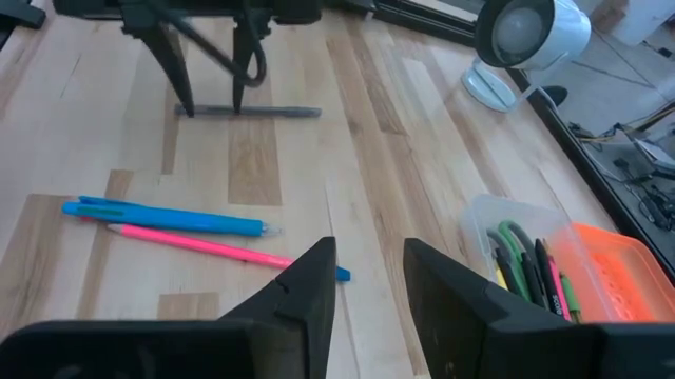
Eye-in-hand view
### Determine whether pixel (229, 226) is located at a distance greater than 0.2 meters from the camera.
yep

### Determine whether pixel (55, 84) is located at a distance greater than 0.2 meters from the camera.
yep

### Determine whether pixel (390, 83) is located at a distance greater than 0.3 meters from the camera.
yep

